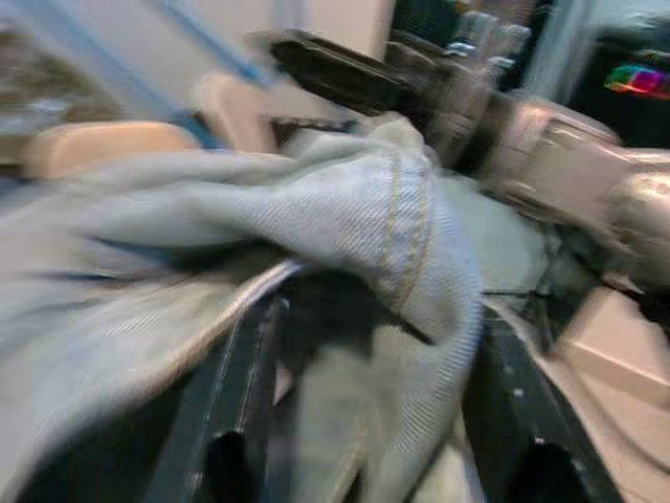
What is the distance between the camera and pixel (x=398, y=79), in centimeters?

about 20.1 centimeters

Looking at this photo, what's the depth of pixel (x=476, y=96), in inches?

about 7.9 inches

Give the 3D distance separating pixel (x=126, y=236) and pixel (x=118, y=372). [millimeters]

about 41 millimeters

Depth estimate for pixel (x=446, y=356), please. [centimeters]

about 8.3 centimeters

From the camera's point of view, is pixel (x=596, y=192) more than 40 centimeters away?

no

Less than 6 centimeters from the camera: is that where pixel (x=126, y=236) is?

no

